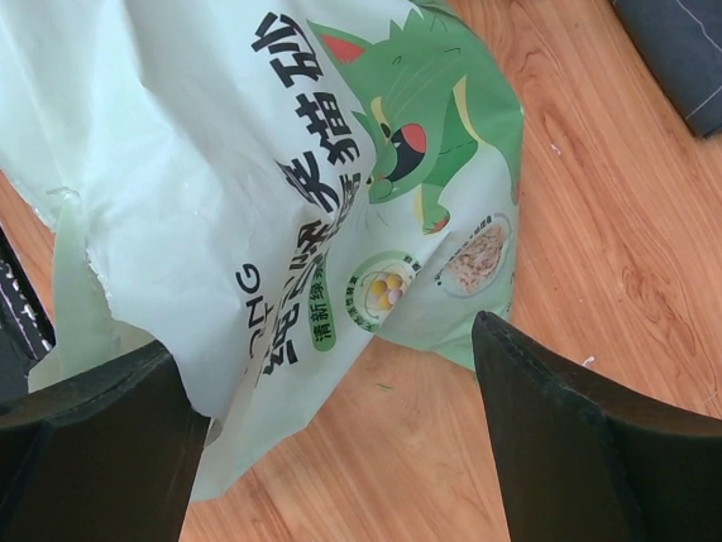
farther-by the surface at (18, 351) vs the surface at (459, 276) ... 55 mm
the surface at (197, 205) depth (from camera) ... 118 mm
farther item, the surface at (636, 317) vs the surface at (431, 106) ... the surface at (636, 317)
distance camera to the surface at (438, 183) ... 242 mm
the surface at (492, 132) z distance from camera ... 256 mm
